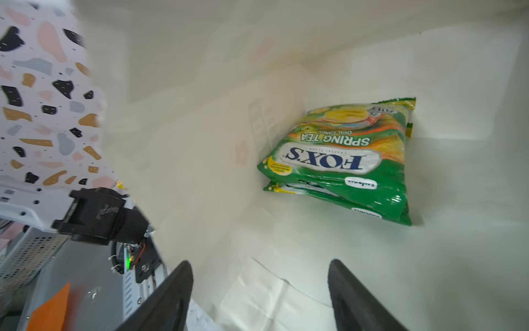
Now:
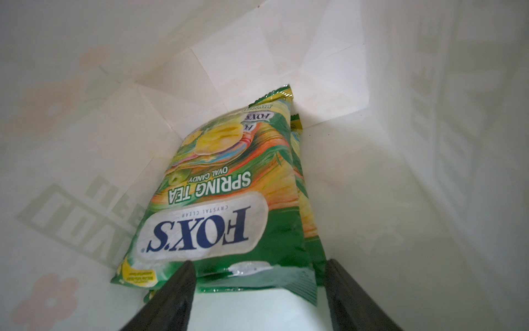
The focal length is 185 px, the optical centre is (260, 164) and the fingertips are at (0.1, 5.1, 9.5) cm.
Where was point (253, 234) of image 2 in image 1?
[366, 168]
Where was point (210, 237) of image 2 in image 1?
[331, 163]
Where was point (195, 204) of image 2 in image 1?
[321, 145]
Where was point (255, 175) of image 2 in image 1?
[374, 140]
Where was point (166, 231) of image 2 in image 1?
[298, 152]
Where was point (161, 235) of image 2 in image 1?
[295, 153]
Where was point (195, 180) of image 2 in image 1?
[323, 133]
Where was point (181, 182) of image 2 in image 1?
[312, 131]
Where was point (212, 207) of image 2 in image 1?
[333, 150]
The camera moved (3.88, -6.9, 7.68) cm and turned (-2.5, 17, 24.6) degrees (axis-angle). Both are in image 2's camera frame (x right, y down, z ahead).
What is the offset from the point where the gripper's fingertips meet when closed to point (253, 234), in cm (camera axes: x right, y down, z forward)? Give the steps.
Match in image 1: (366, 168)
Lens distortion: small
Without the rotation = (366, 168) rotated by (2.5, -17, -24.6) degrees = (295, 131)
Shift in y = 131 - 234 = -103 px
Pixels from centre = 131 - 164 = -33 px
Depth = (focal length * move down - pixels from centre * move ahead) / shift = (185 * (-6.9) - (-33) * 7.68) / (-103) = (-1276.5 - (-253.44)) / (-103) = -1023.06 / (-103) = 9.9 cm
Right of the camera: about -0.4 cm
Down from the camera: about 3.5 cm
Offset = (right, down, depth) - fingertips = (-0.4, 3.5, 9.9) - (0.1, 5.1, 9.5) = (-0.5, -1.6, 0.4) cm
Is that point where the fingertips would close? maybe
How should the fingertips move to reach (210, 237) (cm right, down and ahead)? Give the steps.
Match in image 1: (331, 163)
Lens distortion: small
Without the rotation = (331, 163) rotated by (2.5, -17, -24.6) degrees = (267, 139)
Shift in y = 139 - 237 = -98 px
Pixels from centre = 139 - 164 = -25 px
Depth = (focal length * move down - pixels from centre * move ahead) / shift = (185 * (-6.9) - (-25) * 7.68) / (-98) = (-1276.5 - (-192)) / (-98) = -1084.5 / (-98) = 11.1 cm
Right of the camera: about -3.0 cm
Down from the camera: about 4.1 cm
Offset = (right, down, depth) - fingertips = (-3.0, 4.1, 11.1) - (0.1, 5.1, 9.5) = (-3.1, -1.0, 1.6) cm
Is that point where the fingertips would close? no
